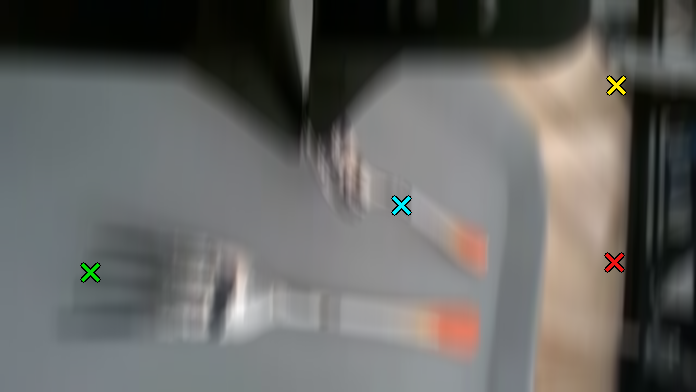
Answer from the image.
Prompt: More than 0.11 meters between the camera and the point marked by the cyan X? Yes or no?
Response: Yes

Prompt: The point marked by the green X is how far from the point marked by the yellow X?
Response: The distance from the point marked by the yellow X to the point marked by the green X is 0.583 meters.

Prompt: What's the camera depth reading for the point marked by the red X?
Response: The z-distance from the camera to the point marked by the red X is 0.410 meters.

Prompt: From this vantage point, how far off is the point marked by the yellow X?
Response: Measured from the camera, the point marked by the yellow X is 0.457 meters away.

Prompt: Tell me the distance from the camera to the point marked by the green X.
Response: Measured from the camera, the point marked by the green X is 0.098 meters away.

